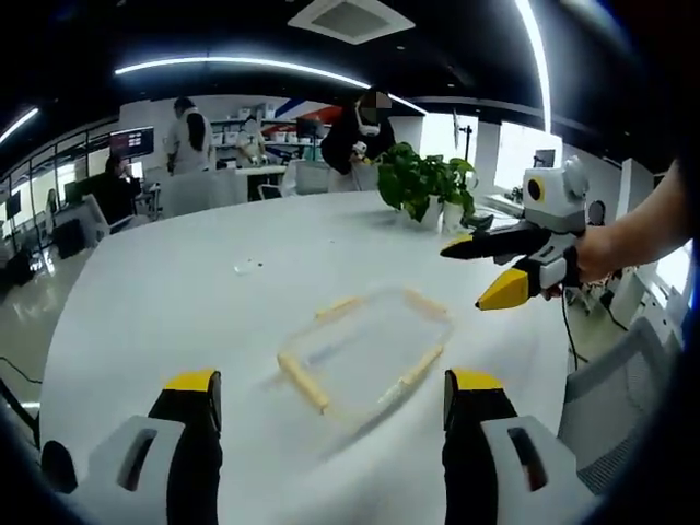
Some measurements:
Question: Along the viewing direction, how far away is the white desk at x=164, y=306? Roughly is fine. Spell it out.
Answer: Three hundred one millimetres

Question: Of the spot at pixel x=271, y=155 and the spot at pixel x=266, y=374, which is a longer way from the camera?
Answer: The spot at pixel x=271, y=155

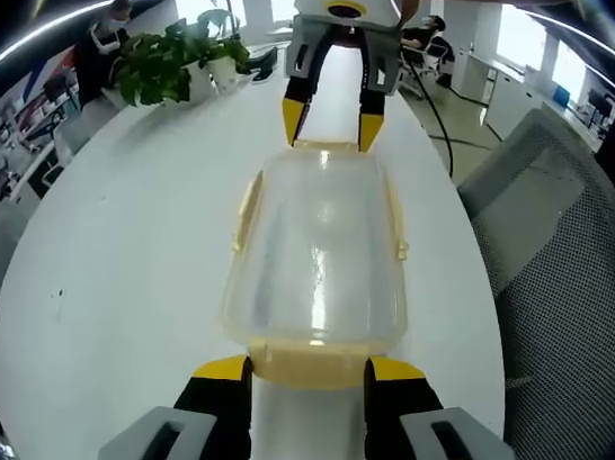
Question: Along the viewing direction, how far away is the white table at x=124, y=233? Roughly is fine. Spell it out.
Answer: Two hundred seventy-seven millimetres

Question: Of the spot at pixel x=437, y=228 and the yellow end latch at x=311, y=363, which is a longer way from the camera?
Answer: The spot at pixel x=437, y=228

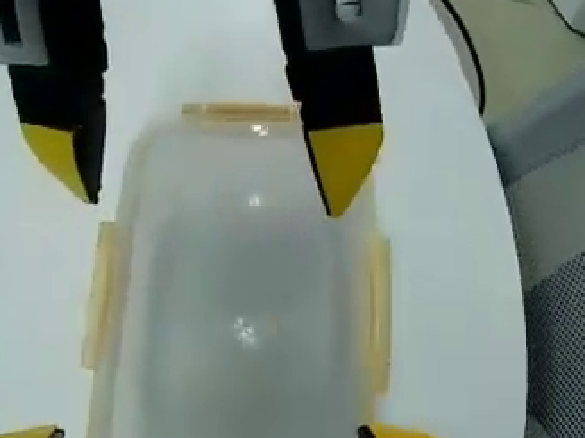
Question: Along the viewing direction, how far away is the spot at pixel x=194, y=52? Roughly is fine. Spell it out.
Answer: Two hundred seventy-six millimetres

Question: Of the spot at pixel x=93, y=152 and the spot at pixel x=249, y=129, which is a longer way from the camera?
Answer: The spot at pixel x=249, y=129

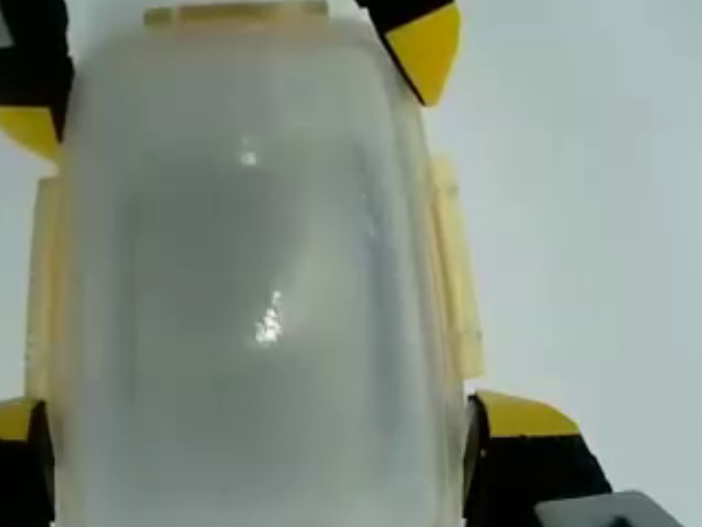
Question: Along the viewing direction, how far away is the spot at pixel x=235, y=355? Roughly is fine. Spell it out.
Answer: One hundred thirty-five millimetres

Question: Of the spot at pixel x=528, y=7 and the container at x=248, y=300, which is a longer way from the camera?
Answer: The spot at pixel x=528, y=7

